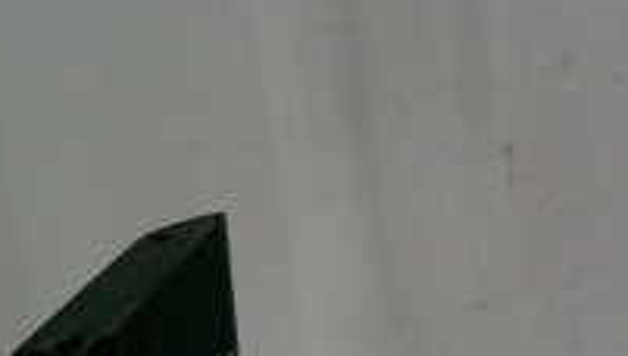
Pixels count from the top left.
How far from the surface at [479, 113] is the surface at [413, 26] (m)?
about 0.028m
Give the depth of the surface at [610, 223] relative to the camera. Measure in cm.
about 18.0cm
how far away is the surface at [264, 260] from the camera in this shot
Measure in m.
about 0.185m
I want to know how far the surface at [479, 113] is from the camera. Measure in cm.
about 17.5cm
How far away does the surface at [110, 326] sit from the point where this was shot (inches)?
about 2.8in
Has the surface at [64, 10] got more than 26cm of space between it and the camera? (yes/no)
no
